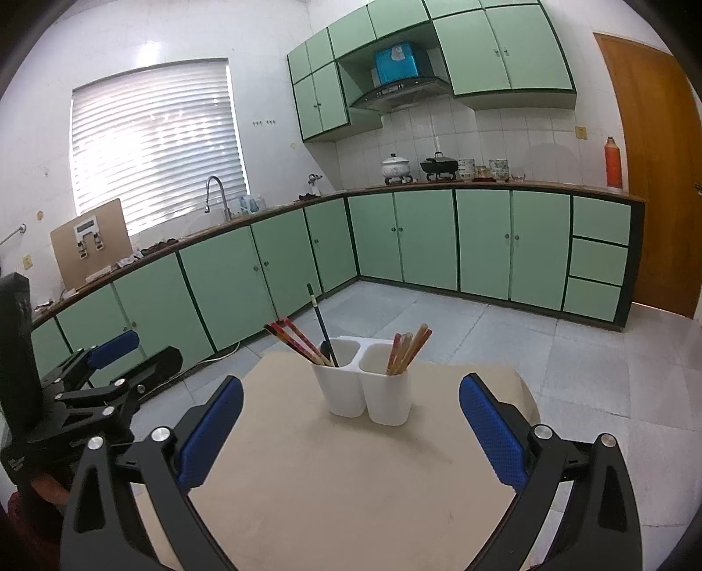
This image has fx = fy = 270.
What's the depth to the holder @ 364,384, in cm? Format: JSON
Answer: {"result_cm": 37.2}
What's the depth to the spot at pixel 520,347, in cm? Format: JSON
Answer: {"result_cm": 119.1}
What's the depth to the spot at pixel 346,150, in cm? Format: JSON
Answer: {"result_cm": 254.5}
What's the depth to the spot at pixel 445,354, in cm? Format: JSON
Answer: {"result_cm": 129.5}
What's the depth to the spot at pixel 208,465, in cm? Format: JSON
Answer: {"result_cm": 7.5}
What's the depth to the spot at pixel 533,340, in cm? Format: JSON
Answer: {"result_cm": 121.2}
